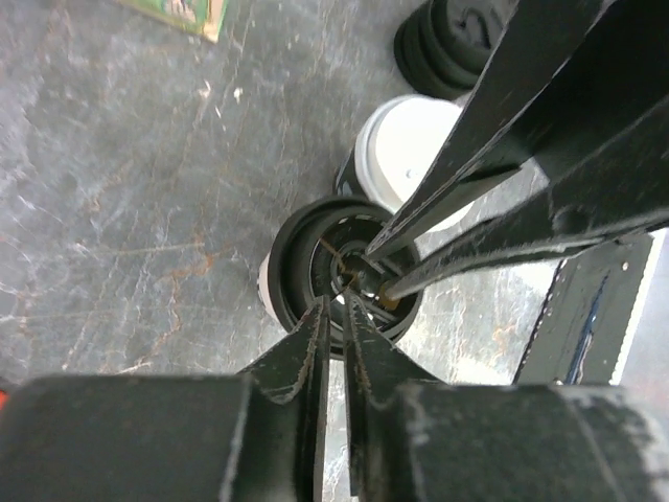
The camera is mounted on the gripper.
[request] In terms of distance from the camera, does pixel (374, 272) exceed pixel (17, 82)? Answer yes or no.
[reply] No.
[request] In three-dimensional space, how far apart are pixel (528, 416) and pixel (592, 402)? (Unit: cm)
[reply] 0.6cm.
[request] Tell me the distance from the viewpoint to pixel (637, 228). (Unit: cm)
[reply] 9.5cm.
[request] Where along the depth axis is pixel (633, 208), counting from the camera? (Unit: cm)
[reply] 9.2cm.
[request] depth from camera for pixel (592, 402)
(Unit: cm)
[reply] 3.2cm.
